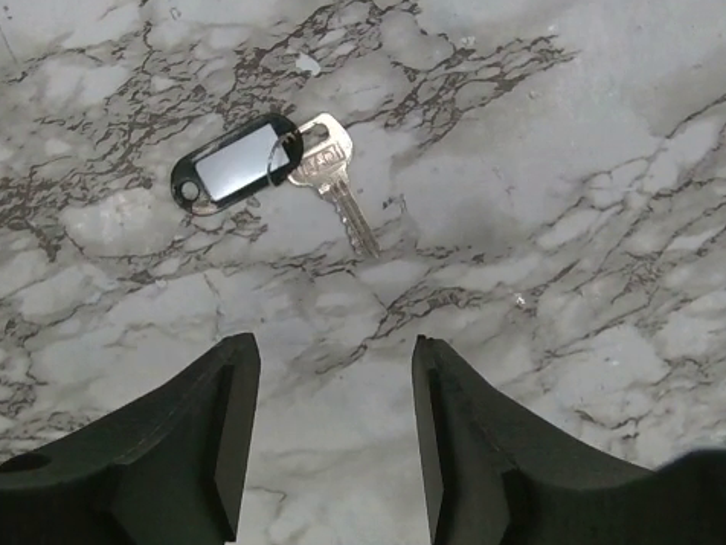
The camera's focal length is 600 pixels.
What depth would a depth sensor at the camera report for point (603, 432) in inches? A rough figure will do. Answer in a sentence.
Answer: In this image, the depth of point (603, 432) is roughly 9 inches.
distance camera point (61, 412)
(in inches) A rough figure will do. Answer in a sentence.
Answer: Along the camera's viewing axis, point (61, 412) is 9 inches out.
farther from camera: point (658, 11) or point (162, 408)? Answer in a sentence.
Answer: As for point (658, 11) and point (162, 408), the farther away is point (658, 11).
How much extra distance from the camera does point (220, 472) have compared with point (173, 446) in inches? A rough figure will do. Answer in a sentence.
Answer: With point (173, 446) set to zero depth, point (220, 472) sits at 1 inch.
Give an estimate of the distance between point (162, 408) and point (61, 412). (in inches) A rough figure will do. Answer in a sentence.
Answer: distance from point (162, 408) to point (61, 412) is roughly 6 inches
